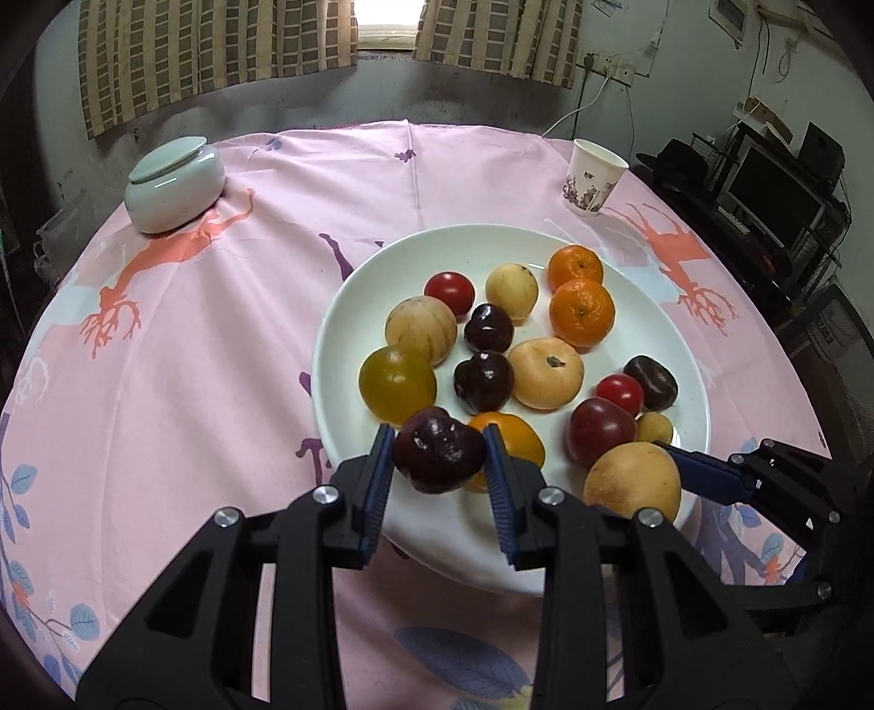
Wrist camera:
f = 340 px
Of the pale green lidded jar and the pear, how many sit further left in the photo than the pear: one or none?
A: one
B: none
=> A: one
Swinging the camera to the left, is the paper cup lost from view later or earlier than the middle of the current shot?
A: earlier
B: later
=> A: earlier
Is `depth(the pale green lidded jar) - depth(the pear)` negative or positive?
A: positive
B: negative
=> A: positive
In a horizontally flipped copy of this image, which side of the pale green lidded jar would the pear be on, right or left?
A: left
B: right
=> A: left
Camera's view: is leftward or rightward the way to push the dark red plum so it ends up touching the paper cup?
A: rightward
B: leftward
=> A: rightward
